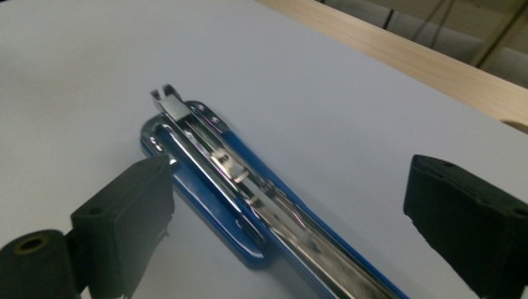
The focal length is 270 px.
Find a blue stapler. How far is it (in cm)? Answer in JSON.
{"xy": [247, 203], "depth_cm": 14.3}
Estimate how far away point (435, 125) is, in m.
0.220
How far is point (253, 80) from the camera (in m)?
0.254
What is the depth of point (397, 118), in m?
0.224
